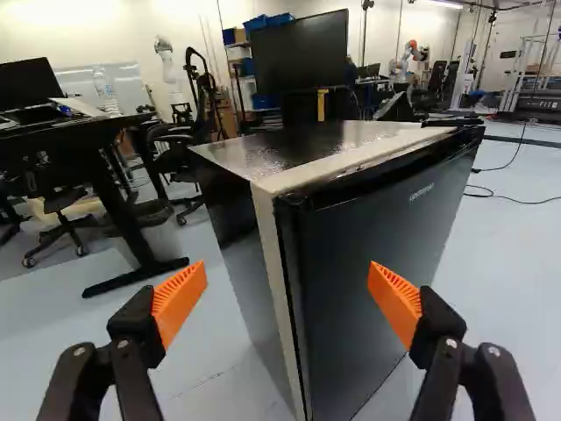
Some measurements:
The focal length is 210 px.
Operator: Less than 7cm from the camera: is that where the spot at (195, 281) is?
Robot: No.
Operator: Need depth of the spot at (336, 16) from the camera.
Robot: The camera is 272.7cm from the spot at (336, 16).
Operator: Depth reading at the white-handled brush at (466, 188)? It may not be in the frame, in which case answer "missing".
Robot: missing
